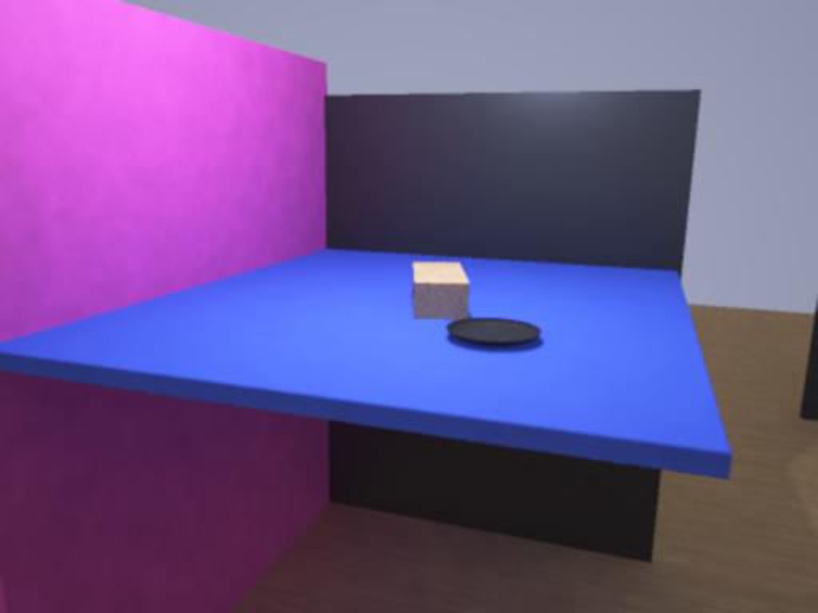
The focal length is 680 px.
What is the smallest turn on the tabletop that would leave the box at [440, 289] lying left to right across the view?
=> 90°
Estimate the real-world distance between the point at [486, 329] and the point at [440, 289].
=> 4.8 inches
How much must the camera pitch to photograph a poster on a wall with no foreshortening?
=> 13°
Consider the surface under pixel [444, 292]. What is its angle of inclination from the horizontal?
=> 90°
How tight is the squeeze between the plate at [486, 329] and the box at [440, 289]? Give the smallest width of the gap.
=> 2.1 inches
